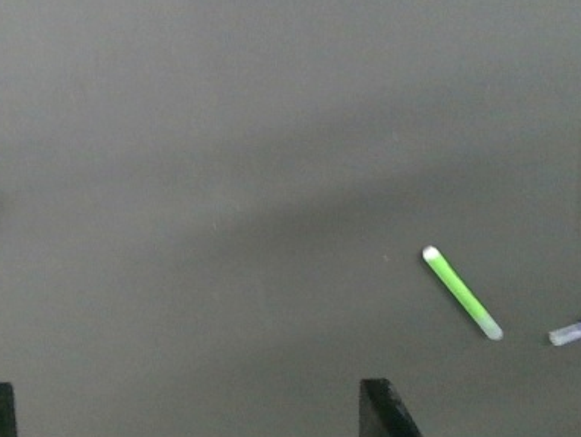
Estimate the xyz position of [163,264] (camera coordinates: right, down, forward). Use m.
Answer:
(-0.120, 0.043, 0.550)

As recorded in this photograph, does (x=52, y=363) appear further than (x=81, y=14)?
Yes

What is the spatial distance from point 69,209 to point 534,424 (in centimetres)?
56.2

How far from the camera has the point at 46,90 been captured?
0.482 meters

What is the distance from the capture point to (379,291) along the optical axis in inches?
24.04

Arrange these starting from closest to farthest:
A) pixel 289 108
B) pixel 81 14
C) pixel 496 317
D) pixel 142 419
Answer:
pixel 81 14, pixel 289 108, pixel 142 419, pixel 496 317

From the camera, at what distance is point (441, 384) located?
2.165ft

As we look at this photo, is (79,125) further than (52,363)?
No

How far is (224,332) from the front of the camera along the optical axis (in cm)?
58.4

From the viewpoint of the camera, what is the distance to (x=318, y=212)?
0.571 meters

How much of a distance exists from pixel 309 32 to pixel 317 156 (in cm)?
11.2

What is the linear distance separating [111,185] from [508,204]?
39.1cm

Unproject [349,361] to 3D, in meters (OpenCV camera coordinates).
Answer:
(0.059, 0.148, 0.626)

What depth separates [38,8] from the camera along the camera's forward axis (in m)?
0.462

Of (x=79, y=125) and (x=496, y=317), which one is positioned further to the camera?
(x=496, y=317)

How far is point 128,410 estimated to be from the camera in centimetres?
58.4

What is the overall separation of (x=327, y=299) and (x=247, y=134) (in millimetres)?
186

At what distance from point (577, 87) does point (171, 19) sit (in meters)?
0.395

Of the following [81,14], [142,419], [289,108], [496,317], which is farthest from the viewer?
[496,317]

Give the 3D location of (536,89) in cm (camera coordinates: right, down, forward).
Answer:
(23.4, -12.5, 58.7)

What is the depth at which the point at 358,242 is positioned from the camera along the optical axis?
0.590 m

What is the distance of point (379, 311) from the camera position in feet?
2.024

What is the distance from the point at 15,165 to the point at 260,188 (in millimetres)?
221
